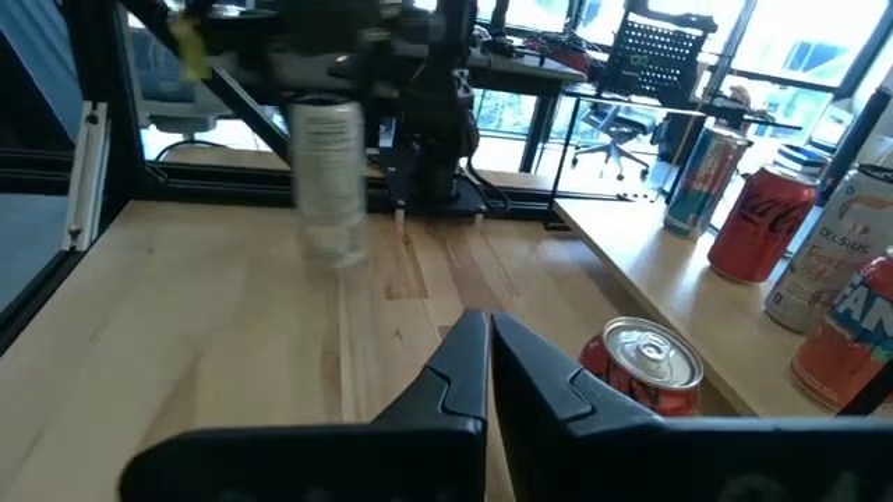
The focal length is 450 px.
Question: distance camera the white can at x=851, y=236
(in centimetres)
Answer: Roughly 38.1 centimetres from the viewpoint.

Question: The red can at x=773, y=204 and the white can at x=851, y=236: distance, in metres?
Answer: About 0.082 metres.

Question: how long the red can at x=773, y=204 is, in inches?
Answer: Maybe 4.9 inches.

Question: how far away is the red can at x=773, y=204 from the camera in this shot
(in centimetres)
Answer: It's roughly 45.3 centimetres from the lens.

